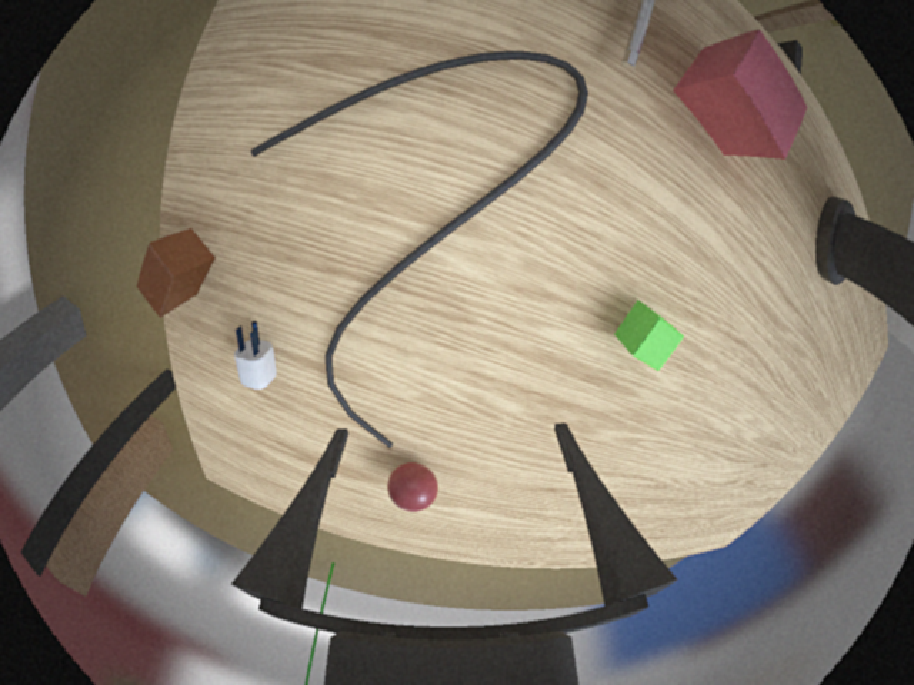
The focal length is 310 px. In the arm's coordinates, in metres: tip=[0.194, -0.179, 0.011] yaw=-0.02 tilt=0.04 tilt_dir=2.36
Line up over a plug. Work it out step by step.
Plug: at (256, 360)
Where the gripper would land: (453, 369)
Offset right in the picture ≈ -0.129 m
Offset up in the picture ≈ 0.023 m
Picture right, in the arm's axes = (cos(yaw), sin(yaw)) = (cos(-0.02), sin(-0.02)) = (1.000, -0.020)
Picture up, in the arm's axes = (-sin(yaw), cos(yaw)) = (0.020, 1.000)
Move = offset right × picture right + offset up × picture up = -0.129 × (1.000, -0.020) + 0.023 × (0.020, 1.000) = (-0.129, 0.026) m
Target = tip + move = (0.194, -0.179) + (-0.129, 0.026) = (0.065, -0.153) m
Length of the move = √((-0.129)² + 0.026²) = 0.132 m
Already lined up (within 0.02 m)? 0.132 ≥ 0.02, so no
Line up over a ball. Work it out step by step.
Ball: at (413, 487)
Where the gripper would land: (453, 369)
Offset right in the picture ≈ -0.033 m
Offset up in the picture ≈ -0.087 m
Picture right, in the arm's axes = (cos(yaw), sin(yaw)) = (cos(-0.02), sin(-0.02)) = (1.000, -0.020)
Picture up, in the arm's axes = (-sin(yaw), cos(yaw)) = (0.020, 1.000)
Move = offset right × picture right + offset up × picture up = -0.033 × (1.000, -0.020) + (-0.087) × (0.020, 1.000) = (-0.035, -0.086) m
Target = tip + move = (0.194, -0.179) + (-0.035, -0.086) = (0.159, -0.265) m
Length of the move = √((-0.035)² + (-0.086)²) = 0.093 m
Already lined up (within 0.02 m)? 0.093 ≥ 0.02, so no
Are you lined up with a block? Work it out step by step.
Block: at (173, 270)
Where the gripper would land: (453, 369)
Offset right in the picture ≈ -0.165 m
Offset up in the picture ≈ 0.096 m
Picture right, in the arm's axes = (cos(yaw), sin(yaw)) = (cos(-0.02), sin(-0.02)) = (1.000, -0.020)
Picture up, in the arm's axes = (-sin(yaw), cos(yaw)) = (0.020, 1.000)
Move = offset right × picture right + offset up × picture up = -0.165 × (1.000, -0.020) + 0.096 × (0.020, 1.000) = (-0.163, 0.099) m
Target = tip + move = (0.194, -0.179) + (-0.163, 0.099) = (0.031, -0.080) m
Length of the move = √((-0.163)² + 0.099²) = 0.191 m
Lined up (within 0.02 m)? 0.191 ≥ 0.02, so no
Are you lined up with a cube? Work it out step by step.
Cube: at (649, 336)
Where the gripper would land: (453, 369)
Offset right in the picture ≈ 0.116 m
Offset up in the picture ≈ 0.037 m
Picture right, in the arm's axes = (cos(yaw), sin(yaw)) = (cos(-0.02), sin(-0.02)) = (1.000, -0.020)
Picture up, in the arm's axes = (-sin(yaw), cos(yaw)) = (0.020, 1.000)
Move = offset right × picture right + offset up × picture up = 0.116 × (1.000, -0.020) + 0.037 × (0.020, 1.000) = (0.117, 0.035) m
Target = tip + move = (0.194, -0.179) + (0.117, 0.035) = (0.311, -0.144) m
Length of the move = √(0.117² + 0.035²) = 0.122 m
Lined up (within 0.02 m)? 0.122 ≥ 0.02, so no
